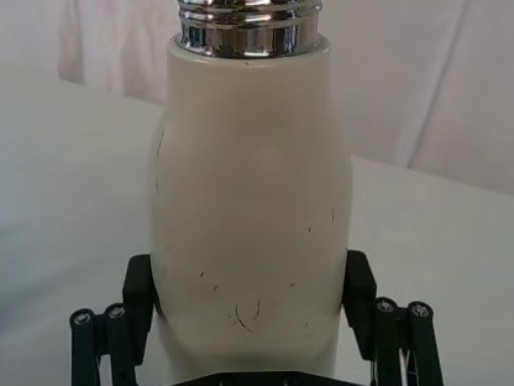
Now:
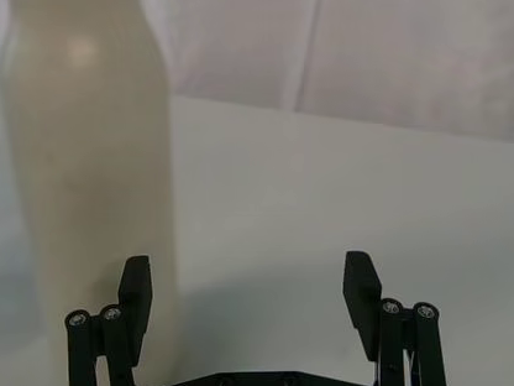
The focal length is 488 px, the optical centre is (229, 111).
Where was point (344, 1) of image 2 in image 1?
[482, 50]
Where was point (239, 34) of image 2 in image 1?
[353, 75]
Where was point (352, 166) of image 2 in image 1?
[489, 247]
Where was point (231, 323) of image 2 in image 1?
out of view
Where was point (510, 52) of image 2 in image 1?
out of view
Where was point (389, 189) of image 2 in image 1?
out of view
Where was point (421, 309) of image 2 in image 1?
on the gripper
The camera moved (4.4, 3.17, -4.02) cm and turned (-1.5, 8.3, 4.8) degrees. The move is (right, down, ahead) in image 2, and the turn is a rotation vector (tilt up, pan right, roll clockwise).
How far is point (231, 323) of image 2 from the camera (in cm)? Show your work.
Same point in image 1: out of view, so can't triangulate
Depth by eye ~ 28.7 cm
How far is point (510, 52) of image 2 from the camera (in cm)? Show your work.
Same point in image 1: out of view, so can't triangulate
Depth by eye ~ 51.1 cm
